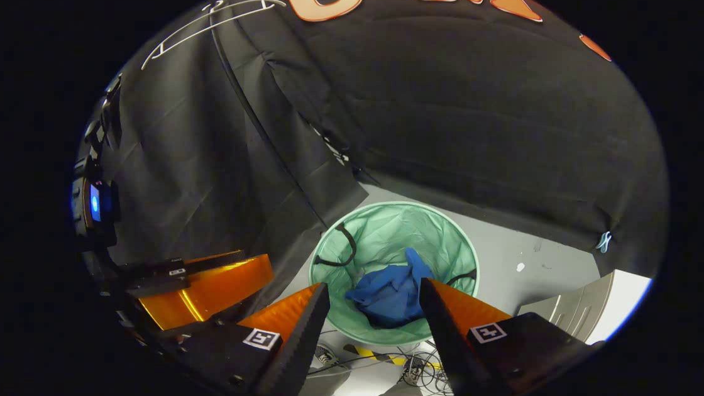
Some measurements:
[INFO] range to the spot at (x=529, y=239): 25.1 in
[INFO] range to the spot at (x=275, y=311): 3.9 in
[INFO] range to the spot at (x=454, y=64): 14.7 in
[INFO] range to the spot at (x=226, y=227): 36.7 in
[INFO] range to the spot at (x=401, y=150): 33.1 in
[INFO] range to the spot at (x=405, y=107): 25.0 in
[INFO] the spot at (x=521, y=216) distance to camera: 25.9 in
